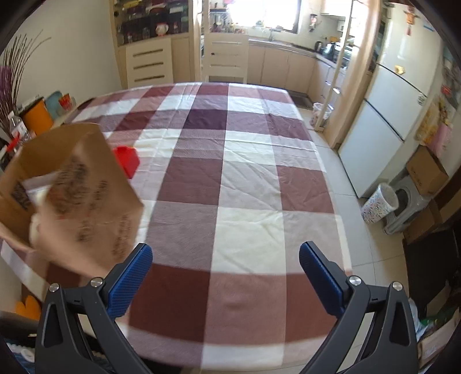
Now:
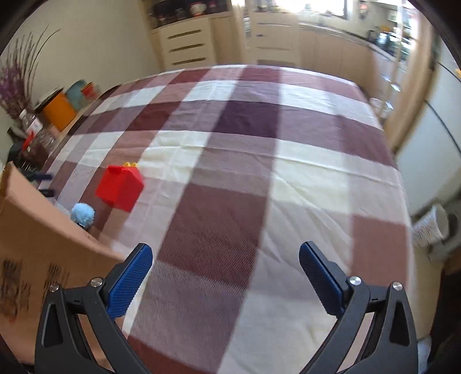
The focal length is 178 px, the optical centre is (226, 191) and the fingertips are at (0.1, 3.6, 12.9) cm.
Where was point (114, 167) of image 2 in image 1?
[121, 147]
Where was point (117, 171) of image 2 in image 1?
[124, 149]
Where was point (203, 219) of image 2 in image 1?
[185, 174]
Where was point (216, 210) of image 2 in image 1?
[192, 169]
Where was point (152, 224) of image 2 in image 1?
[150, 181]
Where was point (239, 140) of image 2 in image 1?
[202, 132]
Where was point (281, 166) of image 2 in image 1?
[229, 144]
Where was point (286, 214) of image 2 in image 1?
[233, 166]
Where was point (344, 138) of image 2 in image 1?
[271, 127]
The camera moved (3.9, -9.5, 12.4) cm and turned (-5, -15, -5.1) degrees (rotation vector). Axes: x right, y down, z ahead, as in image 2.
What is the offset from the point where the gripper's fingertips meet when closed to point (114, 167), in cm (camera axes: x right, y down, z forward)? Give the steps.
In image 1: (121, 147)
Lens distortion: noticeable, but triangulation still works here
Corrected for the turn = (121, 147) rotated by (5, 15, 5.1) degrees = (179, 129)
Disparity in x = 179 - 114 = 65 px
Pixels from centre = 179 - 226 = -47 px
Depth = (focal length · move right - pixels from centre · move ahead) / disparity = (178 · 3.9 - (-47) · 12.4) / 65 = (694.2 - (-582.8)) / 65 = 1277 / 65 = 19.6 cm
Right of the camera ≈ -14.4 cm
Down from the camera ≈ -3.2 cm
From the fingertips = (right, down, depth) - fingertips = (-14.4, -3.2, 19.6) - (0.1, 3.6, 12.9) = (-14.5, -6.8, 6.7) cm
Between the fingers? no
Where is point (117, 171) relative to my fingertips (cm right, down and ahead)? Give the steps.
In image 1: (124, 149)
Lens distortion: noticeable, but triangulation still works here
Corrected for the turn = (124, 149) rotated by (5, 15, 5.1) degrees = (181, 131)
Disparity in x = 181 - 117 = 64 px
Pixels from centre = 181 - 226 = -45 px
Depth = (focal length · move right - pixels from centre · move ahead) / disparity = (178 · 3.9 - (-45) · 12.4) / 64 = (694.2 - (-558)) / 64 = 1252.2 / 64 = 19.6 cm
Right of the camera ≈ -14.0 cm
Down from the camera ≈ -2.6 cm
From the fingertips = (right, down, depth) - fingertips = (-14.0, -2.6, 19.6) - (0.1, 3.6, 12.9) = (-14.1, -6.2, 6.7) cm
Between the fingers? no
